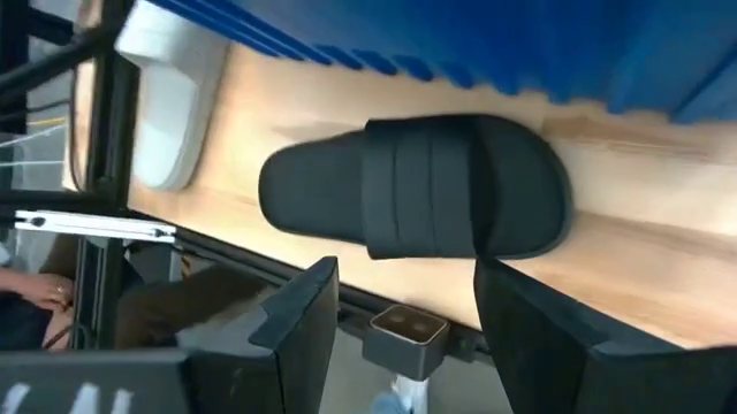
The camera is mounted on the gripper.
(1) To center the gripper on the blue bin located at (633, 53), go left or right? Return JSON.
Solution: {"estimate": "right"}
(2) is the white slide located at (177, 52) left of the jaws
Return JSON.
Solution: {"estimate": true}
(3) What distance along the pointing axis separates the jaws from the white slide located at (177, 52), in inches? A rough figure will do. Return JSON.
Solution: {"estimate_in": 12}
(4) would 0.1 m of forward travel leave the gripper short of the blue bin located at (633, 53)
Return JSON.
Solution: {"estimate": false}
